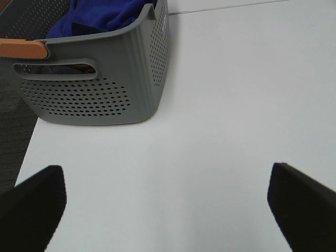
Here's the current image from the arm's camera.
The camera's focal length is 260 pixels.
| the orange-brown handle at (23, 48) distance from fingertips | 0.290 meters |
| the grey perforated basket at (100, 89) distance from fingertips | 0.291 meters |
